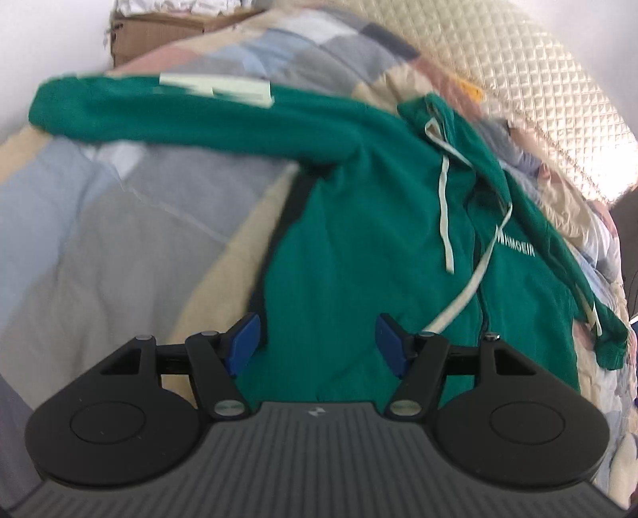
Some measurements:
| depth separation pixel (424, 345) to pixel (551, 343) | 29 centimeters |
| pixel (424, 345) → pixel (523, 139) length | 115 centimeters |
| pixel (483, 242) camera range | 45 centimeters |
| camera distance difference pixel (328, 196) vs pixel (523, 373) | 29 centimeters |
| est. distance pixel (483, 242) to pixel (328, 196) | 28 centimeters |
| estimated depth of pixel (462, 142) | 54 centimeters |
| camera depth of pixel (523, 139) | 87 centimeters |
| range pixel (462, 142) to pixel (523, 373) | 59 centimeters |
